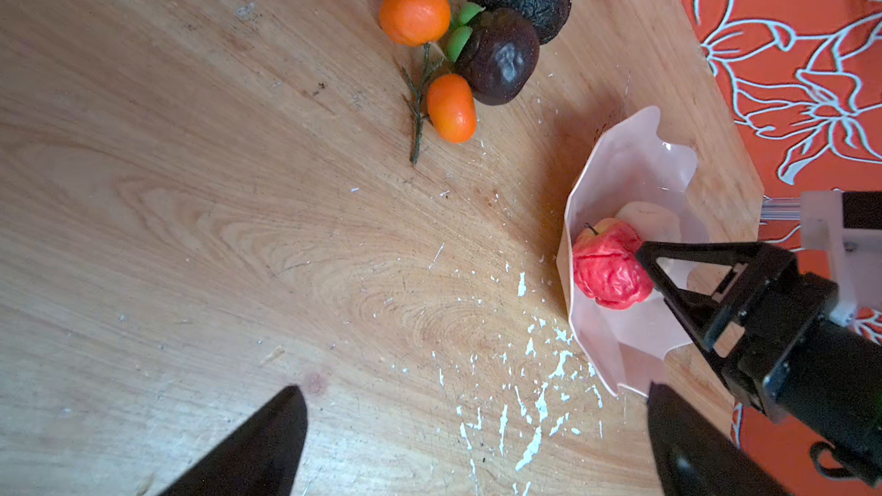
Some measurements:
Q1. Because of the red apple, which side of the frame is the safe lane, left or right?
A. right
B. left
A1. B

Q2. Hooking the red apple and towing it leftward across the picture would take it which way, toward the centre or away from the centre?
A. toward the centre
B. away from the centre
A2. A

